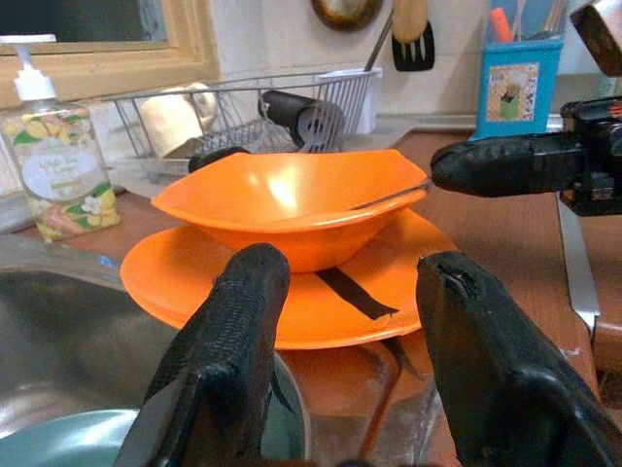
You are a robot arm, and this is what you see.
**Question:** For this image, determine the depth of the surface at (390, 332). Measure in metres. Roughly is fine.
**Answer:** 0.19 m

**Question:** depth from camera for the surface at (545, 321)
Measure in metres. Roughly is fine.
**Answer:** 0.23 m

**Question:** How far away does the surface at (271, 339) sit from the point where this was shot? Measure in metres. Roughly is fine.
**Answer:** 0.08 m

**Question:** How far apart, point to point, are the surface at (545, 321) and the surface at (271, 339)? Measure in metres. Roughly is fine.
**Answer:** 0.21 m

**Question:** What's the camera's distance to the surface at (124, 60)? Measure in metres. Roughly is fine.
**Answer:** 0.58 m

**Question:** Let me check the distance from the surface at (354, 425) to the surface at (544, 304). Measure in metres. Roughly is fine.
**Answer:** 0.15 m

**Question:** If I'm looking through this camera, how far away is the surface at (262, 388)? Measure in metres. Roughly is fine.
**Answer:** 0.07 m

**Question:** How much more remote from the camera is the surface at (544, 304) than the surface at (354, 425)? Measure in metres. Roughly is fine.
**Answer:** 0.07 m

